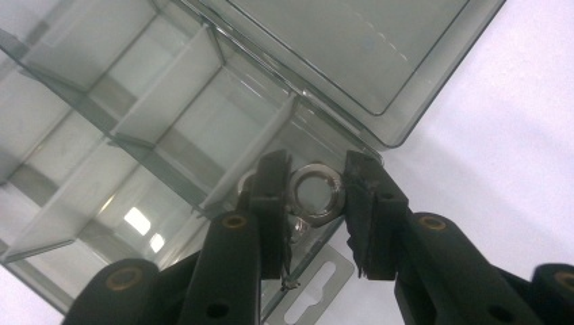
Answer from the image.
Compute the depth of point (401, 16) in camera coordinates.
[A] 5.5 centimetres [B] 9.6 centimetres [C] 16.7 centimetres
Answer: C
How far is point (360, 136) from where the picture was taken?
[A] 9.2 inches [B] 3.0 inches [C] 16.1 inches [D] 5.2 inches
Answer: D
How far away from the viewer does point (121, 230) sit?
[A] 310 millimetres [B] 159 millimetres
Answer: B
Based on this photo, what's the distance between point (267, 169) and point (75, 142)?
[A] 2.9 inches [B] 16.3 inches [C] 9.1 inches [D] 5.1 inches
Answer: D
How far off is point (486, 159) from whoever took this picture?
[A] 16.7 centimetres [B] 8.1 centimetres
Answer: A
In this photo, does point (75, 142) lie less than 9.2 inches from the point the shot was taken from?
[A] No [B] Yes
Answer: B
